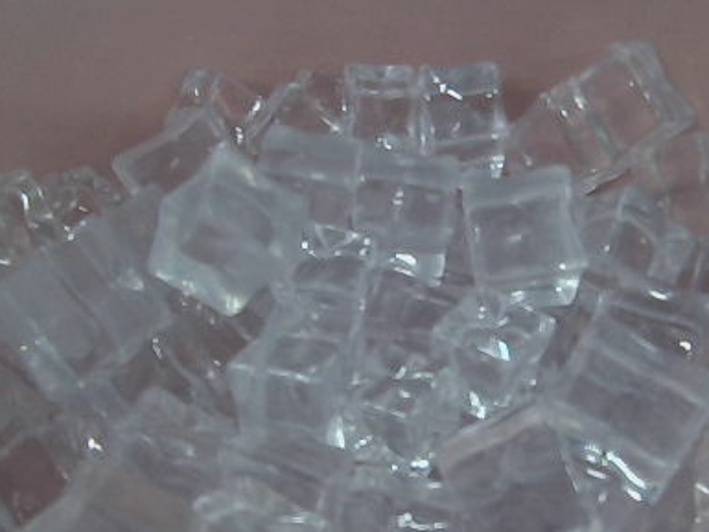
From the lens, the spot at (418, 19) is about 8.6 inches away.
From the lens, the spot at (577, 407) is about 5.7 inches away.
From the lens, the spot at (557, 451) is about 5.5 inches away.
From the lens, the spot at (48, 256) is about 6.2 inches away.
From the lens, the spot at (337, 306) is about 6.7 inches away.
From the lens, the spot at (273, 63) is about 8.7 inches away.
